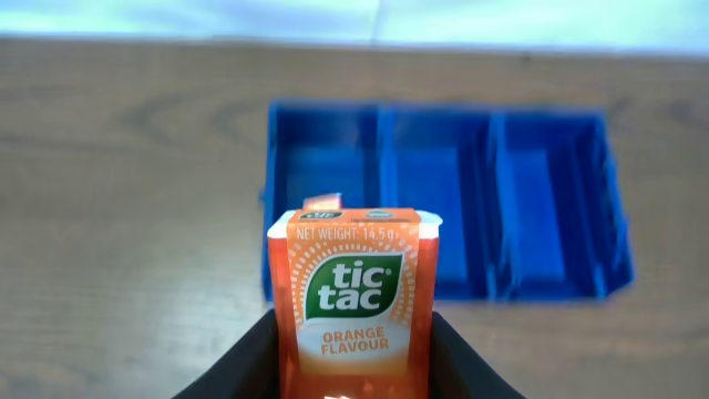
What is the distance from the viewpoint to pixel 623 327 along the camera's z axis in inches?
14.39

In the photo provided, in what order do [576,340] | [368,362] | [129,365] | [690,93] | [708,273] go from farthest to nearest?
[690,93], [708,273], [576,340], [129,365], [368,362]

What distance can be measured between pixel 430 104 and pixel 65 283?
0.41 meters

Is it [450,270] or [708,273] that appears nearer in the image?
[450,270]

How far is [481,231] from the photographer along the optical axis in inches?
12.72

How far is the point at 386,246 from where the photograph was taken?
0.07 m

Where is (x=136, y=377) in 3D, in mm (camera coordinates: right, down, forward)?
(-184, 155, 311)

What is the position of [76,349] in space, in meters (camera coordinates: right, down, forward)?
(-0.237, 0.131, 0.312)

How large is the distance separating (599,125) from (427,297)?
34.1 centimetres

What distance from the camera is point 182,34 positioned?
1.293 feet

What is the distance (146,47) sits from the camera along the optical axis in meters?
0.40

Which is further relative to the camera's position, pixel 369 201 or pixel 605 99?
pixel 605 99

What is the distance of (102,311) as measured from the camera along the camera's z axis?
0.32m

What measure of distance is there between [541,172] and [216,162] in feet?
1.15

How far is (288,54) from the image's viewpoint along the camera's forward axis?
411 millimetres

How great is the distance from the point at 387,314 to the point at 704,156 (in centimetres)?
55.8

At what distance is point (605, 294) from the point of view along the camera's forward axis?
1.001 feet
